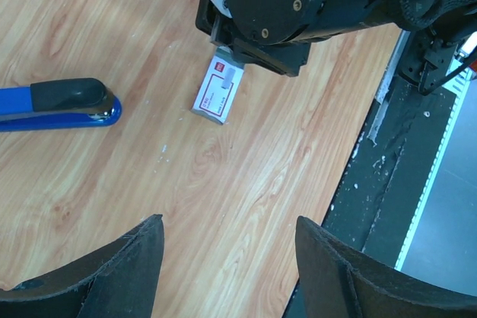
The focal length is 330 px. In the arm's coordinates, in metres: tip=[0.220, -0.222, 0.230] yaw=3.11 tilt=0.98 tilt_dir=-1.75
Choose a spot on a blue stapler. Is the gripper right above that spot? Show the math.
Blue stapler: at (61, 104)
Where the gripper would land: (185, 213)
Offset right in the image ≈ -0.115 m
Offset up in the image ≈ 0.094 m
Image right, in the arm's axes = (cos(yaw), sin(yaw)) = (cos(3.11), sin(3.11)) = (-1.000, 0.032)
Image up, in the arm's axes = (-sin(yaw), cos(yaw)) = (-0.032, -1.000)
Move = offset right × image right + offset up × image up = -0.115 × (-1.000, 0.032) + 0.094 × (-0.032, -1.000) = (0.112, -0.098) m
Goal = tip + move = (0.220, -0.222) + (0.112, -0.098) = (0.332, -0.320) m
Length of the move = √(0.112² + (-0.098)²) = 0.149 m
Lined up (within 0.02 m)? 0.149 ≥ 0.02, so no
